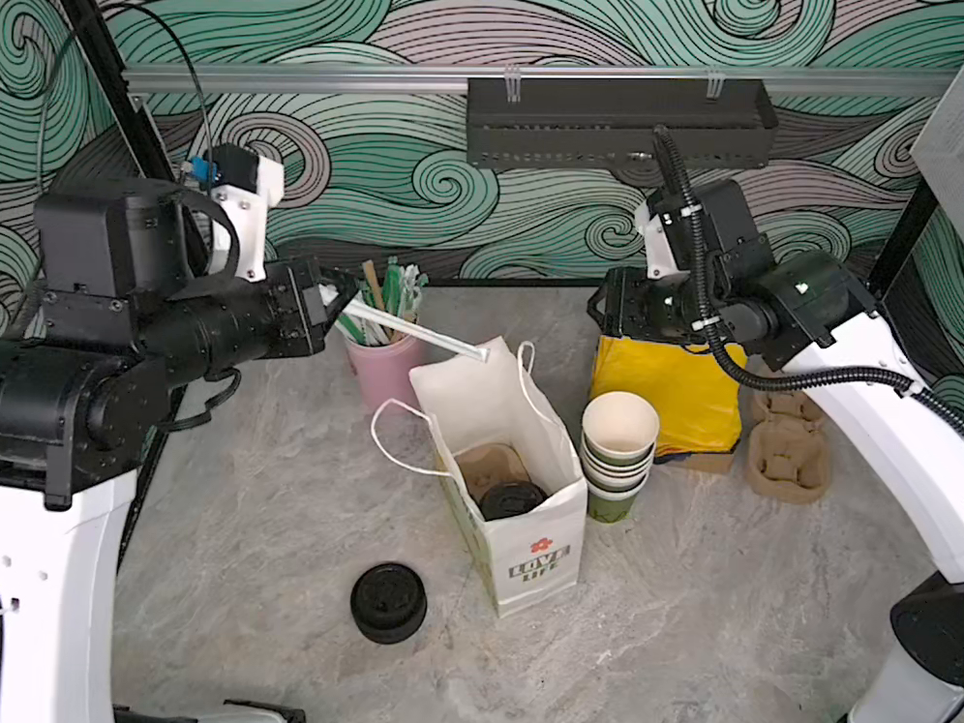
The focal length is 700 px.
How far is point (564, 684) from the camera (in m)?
0.818
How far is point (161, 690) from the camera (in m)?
0.820
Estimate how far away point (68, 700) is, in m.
0.358
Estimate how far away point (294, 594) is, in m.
0.889
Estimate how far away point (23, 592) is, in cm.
33.7
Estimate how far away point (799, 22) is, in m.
0.926
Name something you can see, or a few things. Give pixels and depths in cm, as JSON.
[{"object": "stack of black cup lids", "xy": [389, 601], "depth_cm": 83.4}]
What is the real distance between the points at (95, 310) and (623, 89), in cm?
76.8
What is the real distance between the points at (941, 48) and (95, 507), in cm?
110.4
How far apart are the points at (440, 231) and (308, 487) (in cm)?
46.5
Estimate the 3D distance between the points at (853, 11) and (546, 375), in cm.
65.2
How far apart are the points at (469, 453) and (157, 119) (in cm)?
67.3
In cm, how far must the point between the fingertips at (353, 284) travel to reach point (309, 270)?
9.8
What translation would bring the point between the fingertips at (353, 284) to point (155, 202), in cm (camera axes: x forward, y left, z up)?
-18.9, 6.4, 2.9
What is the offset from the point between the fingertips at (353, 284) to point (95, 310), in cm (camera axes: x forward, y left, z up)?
-19.9, 9.1, -3.0
